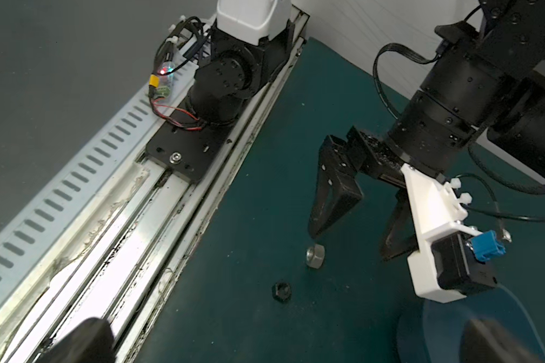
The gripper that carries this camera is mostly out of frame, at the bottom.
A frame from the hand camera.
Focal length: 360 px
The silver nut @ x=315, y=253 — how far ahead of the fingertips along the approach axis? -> It's 25.8 centimetres.
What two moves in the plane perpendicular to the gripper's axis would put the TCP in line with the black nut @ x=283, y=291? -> It's 0.1 centimetres right and 23.4 centimetres down in the gripper's frame.
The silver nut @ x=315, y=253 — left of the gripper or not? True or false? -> False
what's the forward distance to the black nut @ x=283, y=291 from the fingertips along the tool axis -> About 22.3 centimetres, forward only.
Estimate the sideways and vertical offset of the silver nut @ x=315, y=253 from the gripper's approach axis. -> Shift 3.9 centimetres right and 21.6 centimetres down.
